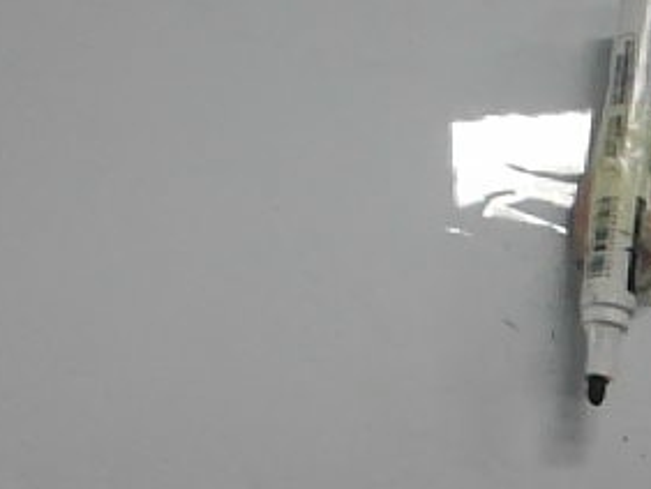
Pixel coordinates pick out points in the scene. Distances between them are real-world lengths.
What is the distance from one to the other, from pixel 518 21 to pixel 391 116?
53 millimetres

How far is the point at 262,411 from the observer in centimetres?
31.9

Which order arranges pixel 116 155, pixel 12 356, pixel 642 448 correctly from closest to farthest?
1. pixel 642 448
2. pixel 12 356
3. pixel 116 155

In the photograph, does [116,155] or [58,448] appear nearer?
[58,448]

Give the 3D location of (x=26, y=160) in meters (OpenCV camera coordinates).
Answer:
(-0.093, -0.026, 0.359)

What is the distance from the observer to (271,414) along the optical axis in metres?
0.32

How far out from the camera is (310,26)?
37.2 cm

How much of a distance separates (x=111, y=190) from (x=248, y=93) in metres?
0.05

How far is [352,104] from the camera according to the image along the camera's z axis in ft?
1.18

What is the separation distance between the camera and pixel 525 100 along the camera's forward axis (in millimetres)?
355

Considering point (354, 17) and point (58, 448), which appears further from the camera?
point (354, 17)

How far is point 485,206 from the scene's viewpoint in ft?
1.12

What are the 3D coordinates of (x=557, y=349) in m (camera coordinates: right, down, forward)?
(0.066, 0.030, 0.321)

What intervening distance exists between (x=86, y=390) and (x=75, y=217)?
0.06 metres

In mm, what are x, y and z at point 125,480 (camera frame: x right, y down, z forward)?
(-55, 65, 314)

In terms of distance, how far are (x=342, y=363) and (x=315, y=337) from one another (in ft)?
0.04

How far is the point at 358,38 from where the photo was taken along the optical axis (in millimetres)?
369

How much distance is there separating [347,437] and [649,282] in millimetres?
96

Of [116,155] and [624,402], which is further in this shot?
[116,155]

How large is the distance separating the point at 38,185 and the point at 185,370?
3.07 inches

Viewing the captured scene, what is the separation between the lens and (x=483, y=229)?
33.8 cm

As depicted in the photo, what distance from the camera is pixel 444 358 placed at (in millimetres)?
322

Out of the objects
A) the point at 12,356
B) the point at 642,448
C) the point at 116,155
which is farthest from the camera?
the point at 116,155
